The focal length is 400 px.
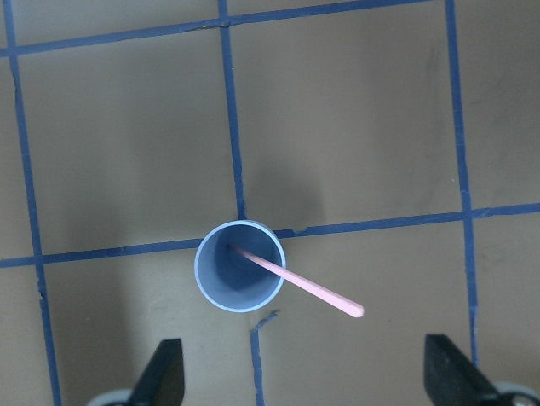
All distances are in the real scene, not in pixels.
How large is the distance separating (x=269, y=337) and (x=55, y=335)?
0.822 ft

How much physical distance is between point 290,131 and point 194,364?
11.27 inches

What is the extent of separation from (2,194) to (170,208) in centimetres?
19.7

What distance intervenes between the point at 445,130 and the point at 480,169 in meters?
0.06

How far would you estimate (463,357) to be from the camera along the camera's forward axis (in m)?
0.12

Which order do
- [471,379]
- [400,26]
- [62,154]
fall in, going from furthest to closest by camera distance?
[62,154], [400,26], [471,379]

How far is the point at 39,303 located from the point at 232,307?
0.864 feet

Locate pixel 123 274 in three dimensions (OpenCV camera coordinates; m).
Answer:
(-0.167, 0.081, 0.455)

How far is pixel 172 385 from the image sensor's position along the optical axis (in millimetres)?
130

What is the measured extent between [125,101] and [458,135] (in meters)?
0.37

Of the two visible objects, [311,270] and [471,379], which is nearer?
[471,379]

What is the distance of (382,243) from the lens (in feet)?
1.43

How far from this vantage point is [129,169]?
0.45 meters

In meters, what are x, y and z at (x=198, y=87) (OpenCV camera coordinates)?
(-0.078, -0.127, 0.437)

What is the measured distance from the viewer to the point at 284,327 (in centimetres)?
44.7

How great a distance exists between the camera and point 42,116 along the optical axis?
1.473 feet

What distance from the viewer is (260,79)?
43.3 centimetres

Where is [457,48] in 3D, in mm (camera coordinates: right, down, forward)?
(200, -165, 420)

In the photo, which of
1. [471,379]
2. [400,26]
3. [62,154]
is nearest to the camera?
[471,379]

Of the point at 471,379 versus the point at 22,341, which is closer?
the point at 471,379

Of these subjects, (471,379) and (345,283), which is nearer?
(471,379)

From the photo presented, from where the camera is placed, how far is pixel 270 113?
434mm

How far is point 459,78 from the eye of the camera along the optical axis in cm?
42.1
